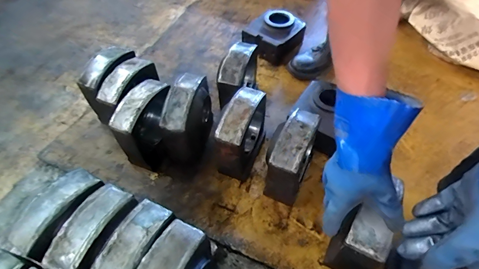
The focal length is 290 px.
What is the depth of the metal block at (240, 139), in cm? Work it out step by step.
Edge pixels: (255, 89), (225, 175)
Physical span ≈ 21.3 cm
Apparent span = √((255 − 225)² + (175 − 89)²) = 91 px
Distance = focal length × physical span ÷ apparent span = 290 × 21.3 ÷ 91 = 67.9 cm
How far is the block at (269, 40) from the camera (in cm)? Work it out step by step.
Edge pixels: (299, 18), (260, 57)
Physical span ≈ 18.7 cm
Apparent span = √((299 − 260)² + (57 − 18)²) = 55 px
Distance = focal length × physical span ÷ apparent span = 290 × 18.7 ÷ 55 = 98.6 cm
